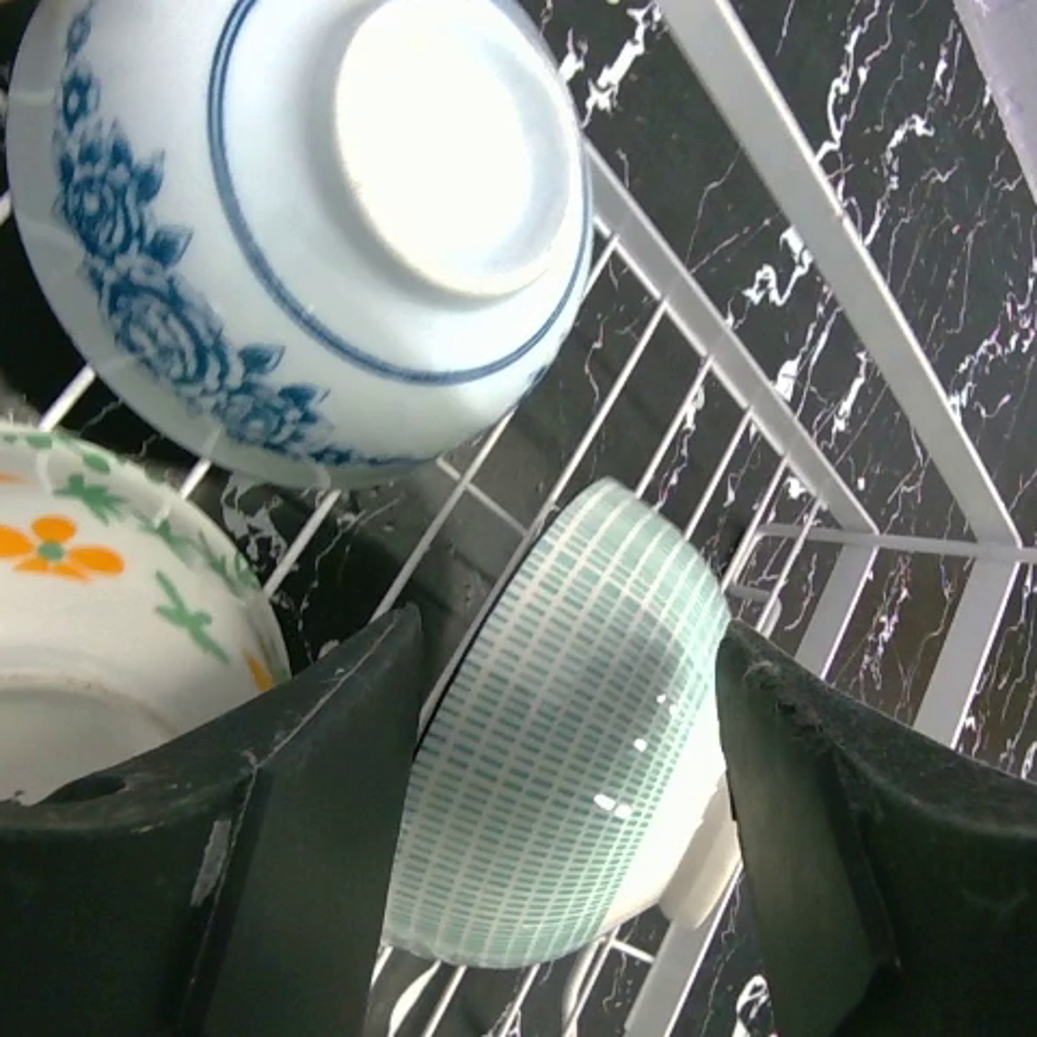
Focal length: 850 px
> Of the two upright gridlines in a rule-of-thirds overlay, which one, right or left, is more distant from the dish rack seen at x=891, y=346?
Left.
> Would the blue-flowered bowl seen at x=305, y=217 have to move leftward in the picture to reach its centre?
No.
